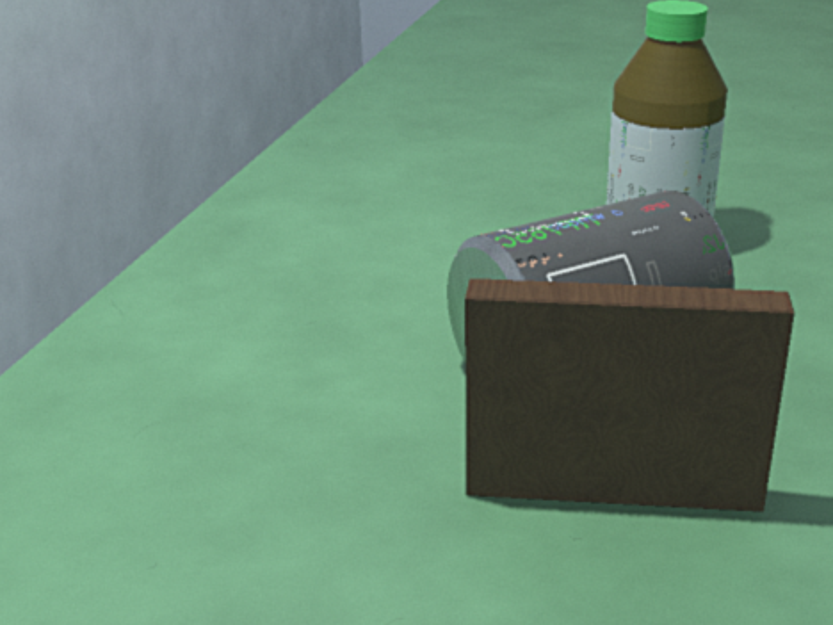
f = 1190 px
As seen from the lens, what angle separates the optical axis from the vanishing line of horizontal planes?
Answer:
Around 27 deg
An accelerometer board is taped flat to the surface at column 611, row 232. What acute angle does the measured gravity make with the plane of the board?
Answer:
Around 70 deg
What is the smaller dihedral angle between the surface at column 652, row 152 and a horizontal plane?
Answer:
Around 90 deg
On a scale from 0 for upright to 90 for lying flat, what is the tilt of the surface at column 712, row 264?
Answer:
Around 29 deg
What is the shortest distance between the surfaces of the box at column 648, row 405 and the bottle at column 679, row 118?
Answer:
Around 7.8 inches
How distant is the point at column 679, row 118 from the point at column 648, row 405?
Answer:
Around 8.6 inches
